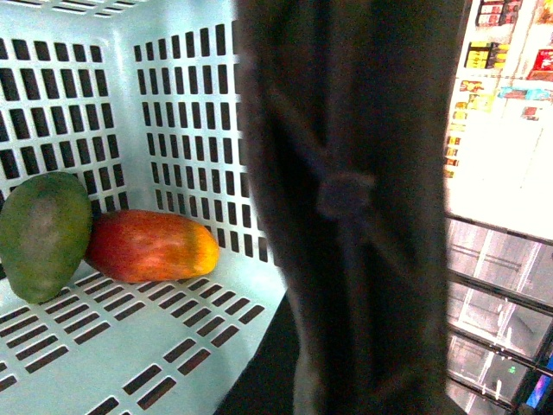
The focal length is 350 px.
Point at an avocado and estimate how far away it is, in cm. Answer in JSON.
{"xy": [47, 213], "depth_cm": 24.0}
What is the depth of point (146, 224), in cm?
29.3
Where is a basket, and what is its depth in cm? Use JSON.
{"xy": [119, 97], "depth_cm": 29.7}
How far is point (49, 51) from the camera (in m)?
0.249
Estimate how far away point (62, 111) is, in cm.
26.7
